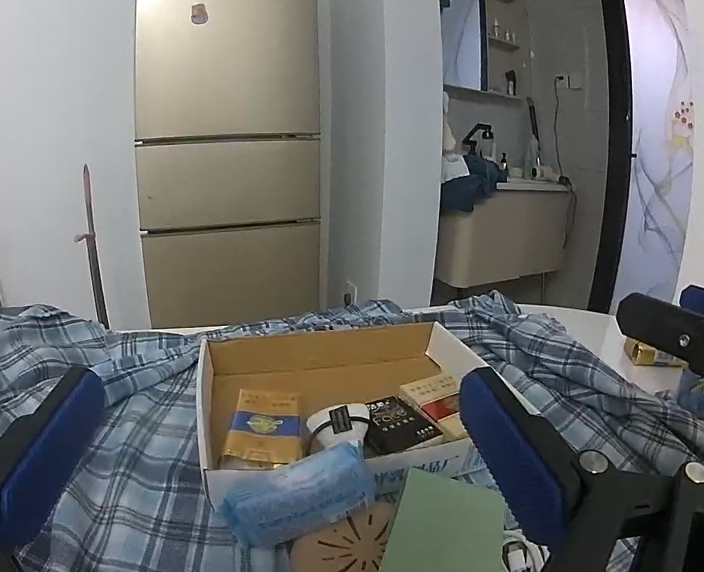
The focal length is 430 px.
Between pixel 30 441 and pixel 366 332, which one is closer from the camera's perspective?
pixel 30 441

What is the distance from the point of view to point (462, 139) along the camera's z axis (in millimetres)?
1957

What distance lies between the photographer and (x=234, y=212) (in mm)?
1132

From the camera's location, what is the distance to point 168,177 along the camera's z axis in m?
1.024

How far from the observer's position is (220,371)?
0.390 meters

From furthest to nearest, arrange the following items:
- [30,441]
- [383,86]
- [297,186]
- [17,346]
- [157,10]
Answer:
1. [383,86]
2. [297,186]
3. [157,10]
4. [17,346]
5. [30,441]

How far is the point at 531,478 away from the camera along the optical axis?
74 millimetres

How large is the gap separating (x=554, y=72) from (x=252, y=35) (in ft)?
5.631

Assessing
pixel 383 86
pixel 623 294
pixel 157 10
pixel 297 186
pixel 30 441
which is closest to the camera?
pixel 30 441

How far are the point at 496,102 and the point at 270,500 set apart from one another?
223.4 centimetres

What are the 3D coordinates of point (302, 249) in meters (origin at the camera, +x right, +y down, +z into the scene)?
(-0.147, -0.108, 1.249)

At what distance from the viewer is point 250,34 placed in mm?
985

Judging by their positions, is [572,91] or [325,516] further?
[572,91]

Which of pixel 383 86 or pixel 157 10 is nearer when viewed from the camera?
pixel 157 10

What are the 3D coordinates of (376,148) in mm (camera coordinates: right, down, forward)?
(91, -468, 1409)

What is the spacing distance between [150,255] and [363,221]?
0.785 meters

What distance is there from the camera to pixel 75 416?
7.9 cm

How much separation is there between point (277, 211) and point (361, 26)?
2.575ft

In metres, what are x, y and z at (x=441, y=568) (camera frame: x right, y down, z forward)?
(0.053, 0.148, 0.186)

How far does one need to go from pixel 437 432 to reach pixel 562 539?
25.2cm

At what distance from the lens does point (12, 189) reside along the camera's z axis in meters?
1.198

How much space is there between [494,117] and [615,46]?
0.783 meters

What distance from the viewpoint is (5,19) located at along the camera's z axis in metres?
0.958
